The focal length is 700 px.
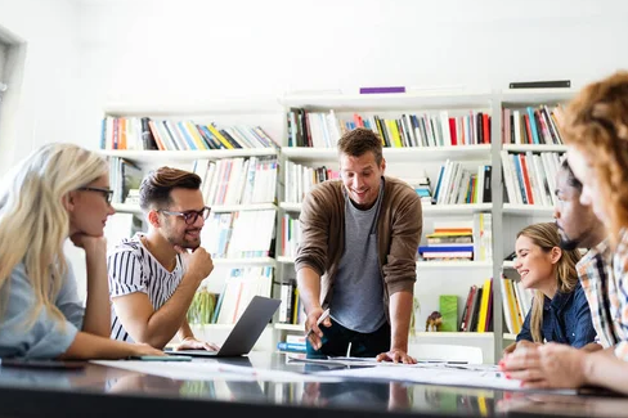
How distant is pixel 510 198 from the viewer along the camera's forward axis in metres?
4.01

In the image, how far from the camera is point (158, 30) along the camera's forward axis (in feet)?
16.0

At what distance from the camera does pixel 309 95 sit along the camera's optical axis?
4.28 metres

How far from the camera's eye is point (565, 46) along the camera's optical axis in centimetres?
437

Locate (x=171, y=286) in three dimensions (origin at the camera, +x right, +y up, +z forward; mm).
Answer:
(-467, -253, 2300)

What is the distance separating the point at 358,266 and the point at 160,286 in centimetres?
77

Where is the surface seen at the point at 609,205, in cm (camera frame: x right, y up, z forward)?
(38, 1, 90)

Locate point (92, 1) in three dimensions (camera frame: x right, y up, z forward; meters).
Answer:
(-1.57, 1.46, 4.89)

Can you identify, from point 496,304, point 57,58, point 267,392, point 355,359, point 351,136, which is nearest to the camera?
point 267,392

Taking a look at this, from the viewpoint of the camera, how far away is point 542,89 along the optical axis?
160 inches

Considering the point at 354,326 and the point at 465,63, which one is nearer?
the point at 354,326

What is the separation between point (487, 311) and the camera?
3968mm

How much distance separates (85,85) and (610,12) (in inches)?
138

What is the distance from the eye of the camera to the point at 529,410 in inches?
27.3

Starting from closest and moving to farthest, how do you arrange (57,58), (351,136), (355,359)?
(355,359)
(351,136)
(57,58)

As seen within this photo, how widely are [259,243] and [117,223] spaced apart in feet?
3.26

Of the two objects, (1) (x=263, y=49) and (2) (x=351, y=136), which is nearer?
(2) (x=351, y=136)

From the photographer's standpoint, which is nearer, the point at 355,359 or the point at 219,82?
the point at 355,359

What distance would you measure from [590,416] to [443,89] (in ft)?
12.0

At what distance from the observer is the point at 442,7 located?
14.8 ft

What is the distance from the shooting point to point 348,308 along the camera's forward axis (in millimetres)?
2615

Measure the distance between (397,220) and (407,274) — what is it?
22cm

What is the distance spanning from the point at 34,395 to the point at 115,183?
3.92 meters
